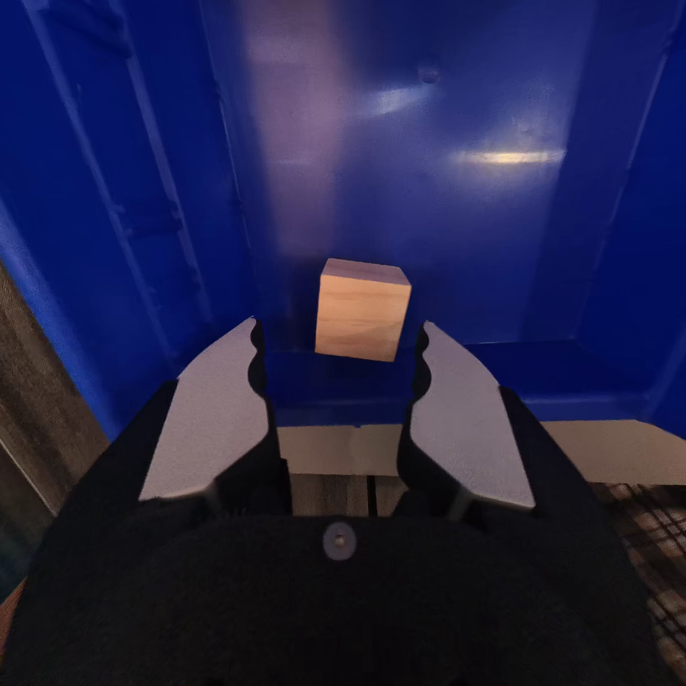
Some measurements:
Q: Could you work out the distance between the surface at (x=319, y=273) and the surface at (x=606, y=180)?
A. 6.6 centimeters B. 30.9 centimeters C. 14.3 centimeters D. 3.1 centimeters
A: C
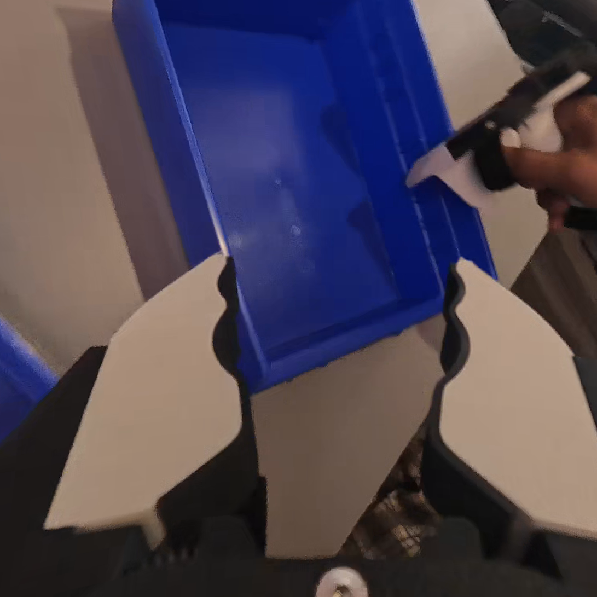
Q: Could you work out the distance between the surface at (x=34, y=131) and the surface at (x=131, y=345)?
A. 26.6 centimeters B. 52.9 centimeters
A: A
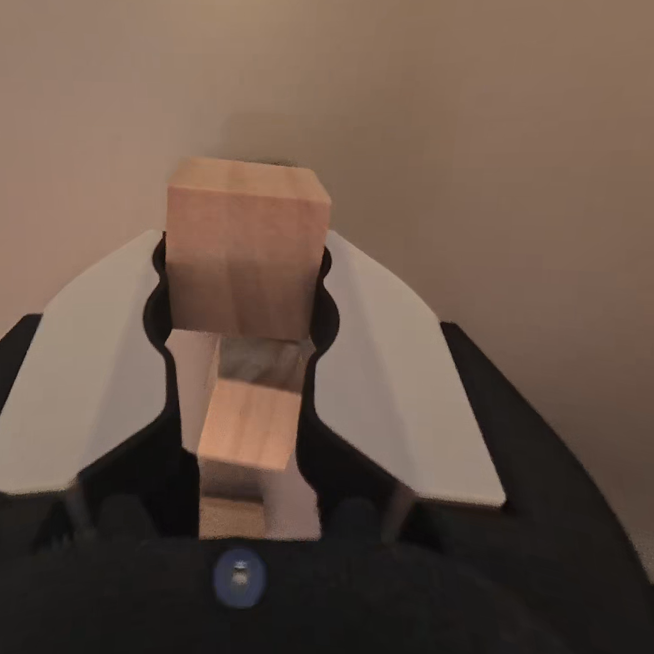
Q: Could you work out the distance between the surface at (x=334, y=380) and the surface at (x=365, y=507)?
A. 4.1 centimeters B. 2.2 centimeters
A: B
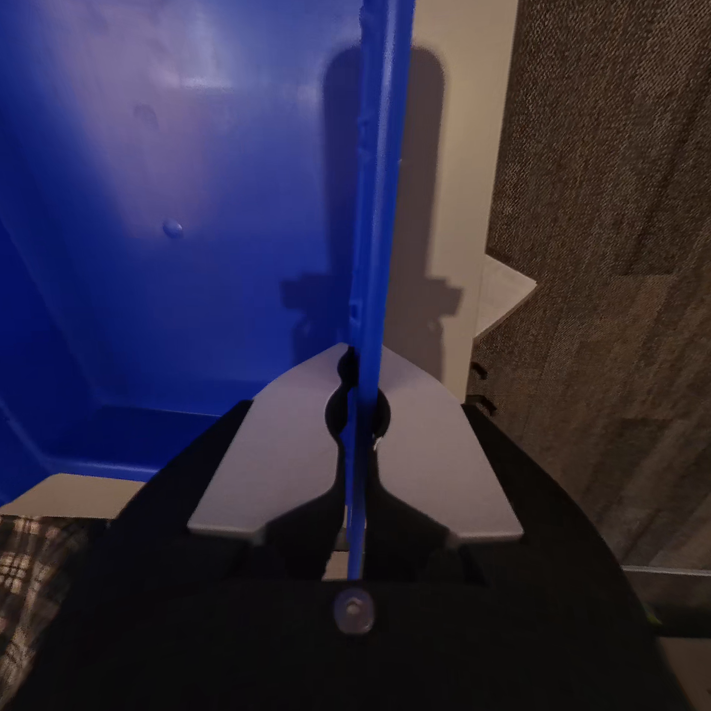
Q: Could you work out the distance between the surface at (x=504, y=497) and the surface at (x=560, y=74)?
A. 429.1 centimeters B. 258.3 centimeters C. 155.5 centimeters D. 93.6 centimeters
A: D
